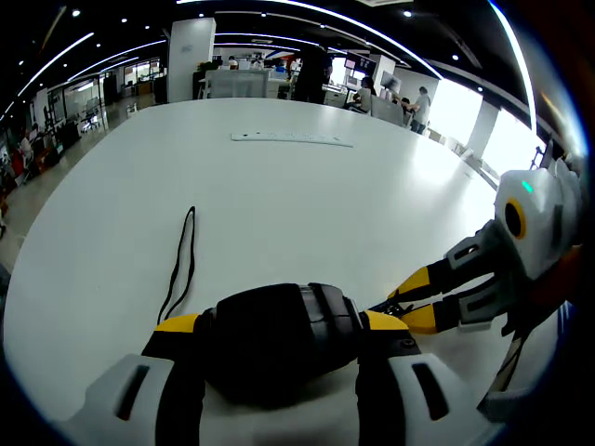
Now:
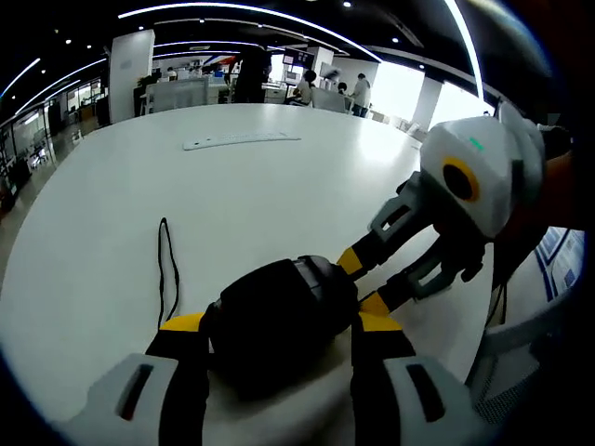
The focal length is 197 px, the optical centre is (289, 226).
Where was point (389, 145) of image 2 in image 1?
[442, 167]
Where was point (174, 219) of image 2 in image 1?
[203, 208]
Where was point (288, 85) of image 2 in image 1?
[349, 90]
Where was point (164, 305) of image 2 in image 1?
[171, 294]
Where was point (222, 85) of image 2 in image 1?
[283, 81]
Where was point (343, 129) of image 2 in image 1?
[399, 143]
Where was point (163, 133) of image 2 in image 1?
[214, 120]
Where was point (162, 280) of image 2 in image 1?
[176, 268]
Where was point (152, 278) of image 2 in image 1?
[168, 264]
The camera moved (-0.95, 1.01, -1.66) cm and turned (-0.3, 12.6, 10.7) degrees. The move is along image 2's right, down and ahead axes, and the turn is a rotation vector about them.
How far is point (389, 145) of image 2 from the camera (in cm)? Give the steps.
Match in image 1: (442, 167)
Lens distortion: too large to triangulate
Depth ≈ 73.3 cm
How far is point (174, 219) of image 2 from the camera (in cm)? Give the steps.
Match in image 1: (203, 208)
Lens distortion: too large to triangulate
Depth ≈ 20.3 cm
